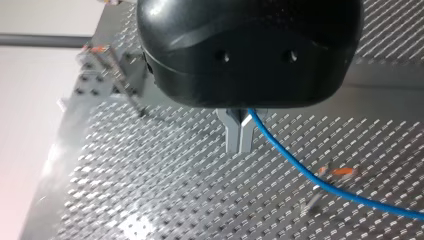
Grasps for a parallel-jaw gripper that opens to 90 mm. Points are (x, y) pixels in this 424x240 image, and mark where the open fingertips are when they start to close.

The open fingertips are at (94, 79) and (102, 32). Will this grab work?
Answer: Yes

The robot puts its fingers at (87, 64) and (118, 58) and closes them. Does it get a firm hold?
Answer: Yes

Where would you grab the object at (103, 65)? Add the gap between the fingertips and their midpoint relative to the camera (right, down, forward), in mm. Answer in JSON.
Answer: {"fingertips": [[77, 57], [131, 57]], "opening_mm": 76, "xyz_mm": [-151, -95, 418]}

